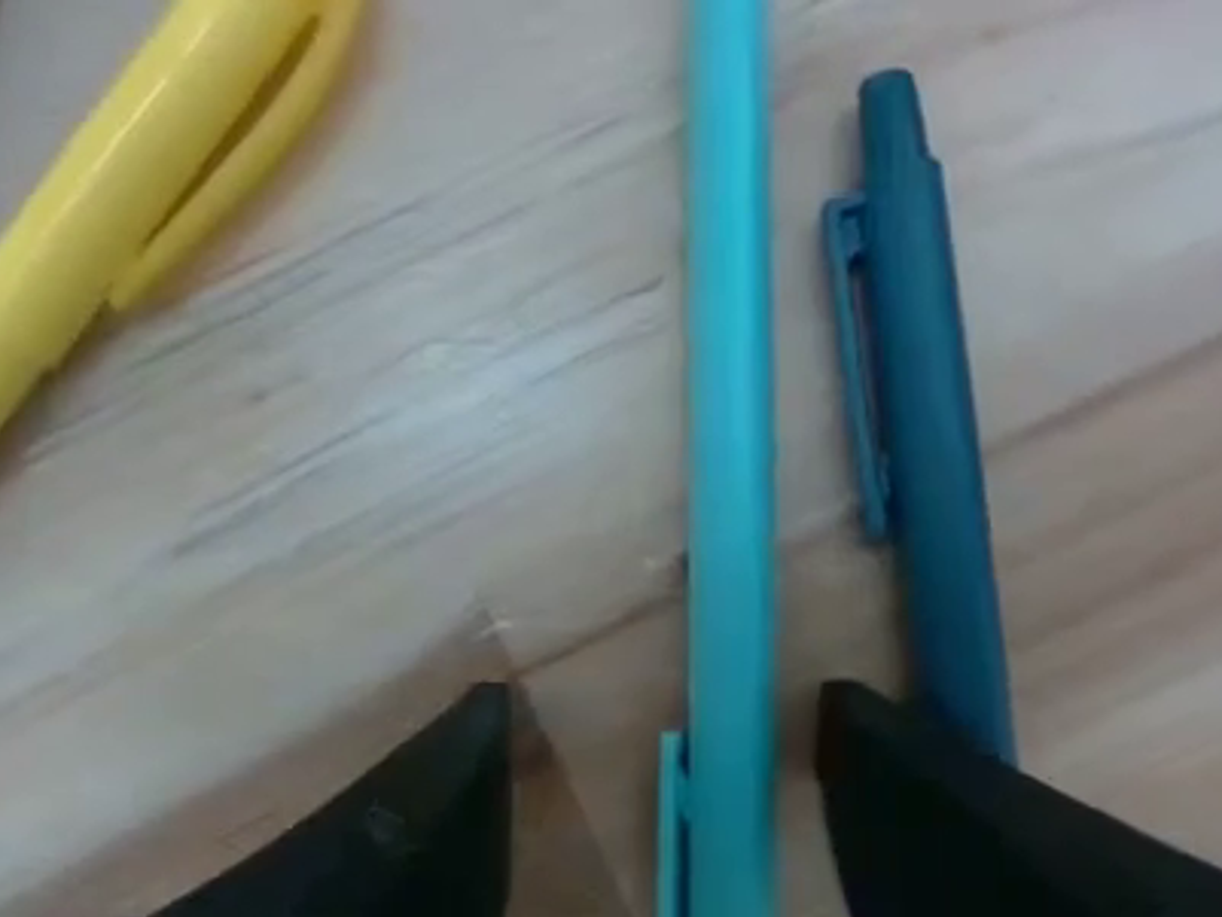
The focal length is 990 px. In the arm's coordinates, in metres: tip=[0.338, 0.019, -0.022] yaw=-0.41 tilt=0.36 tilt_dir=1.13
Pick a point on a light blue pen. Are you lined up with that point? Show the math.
Light blue pen: pixel (723, 458)
Where the gripper would land: (661, 729)
Offset right in the picture ≈ 0.004 m
Offset up in the picture ≈ 0.028 m
Picture right, in the arm's axes = (cos(yaw), sin(yaw)) = (cos(-0.41), sin(-0.41)) = (0.917, -0.399)
Picture up, in the arm's axes = (-sin(yaw), cos(yaw)) = (0.399, 0.917)
Move = offset right · picture right + offset up · picture up = 0.004 · (0.917, -0.399) + 0.028 · (0.399, 0.917) = (0.015, 0.024) m
Target = tip + move = (0.338, 0.019) + (0.015, 0.024) = (0.353, 0.043) m
Distance to move = √(0.015² + 0.024²) = 0.028 m
Lined up (within 0.02 m)? 0.028 ≥ 0.02, so no
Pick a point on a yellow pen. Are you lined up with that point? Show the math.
Yellow pen: pixel (44, 336)
Where the gripper would land: (661, 729)
Offset right in the picture ≈ -0.060 m
Offset up in the picture ≈ 0.040 m
Picture right, in the arm's axes = (cos(yaw), sin(yaw)) = (cos(-0.41), sin(-0.41)) = (0.917, -0.399)
Picture up, in the arm's axes = (-sin(yaw), cos(yaw)) = (0.399, 0.917)
Move = offset right · picture right + offset up · picture up = -0.060 · (0.917, -0.399) + 0.040 · (0.399, 0.917) = (-0.039, 0.061) m
Target = tip + move = (0.338, 0.019) + (-0.039, 0.061) = (0.299, 0.080) m
Distance to move = √((-0.039)² + 0.061²) = 0.072 m
Lined up (within 0.02 m)? 0.072 ≥ 0.02, so no
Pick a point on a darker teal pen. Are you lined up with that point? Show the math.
Darker teal pen: pixel (924, 428)
Where the gripper would land: (661, 729)
Offset right in the picture ≈ 0.024 m
Offset up in the picture ≈ 0.031 m
Picture right, in the arm's axes = (cos(yaw), sin(yaw)) = (cos(-0.41), sin(-0.41)) = (0.917, -0.399)
Picture up, in the arm's axes = (-sin(yaw), cos(yaw)) = (0.399, 0.917)
Move = offset right · picture right + offset up · picture up = 0.024 · (0.917, -0.399) + 0.031 · (0.399, 0.917) = (0.034, 0.019) m
Target = tip + move = (0.338, 0.019) + (0.034, 0.019) = (0.372, 0.038) m
Distance to move = √(0.034² + 0.019²) = 0.039 m
Lined up (within 0.02 m)? 0.039 ≥ 0.02, so no
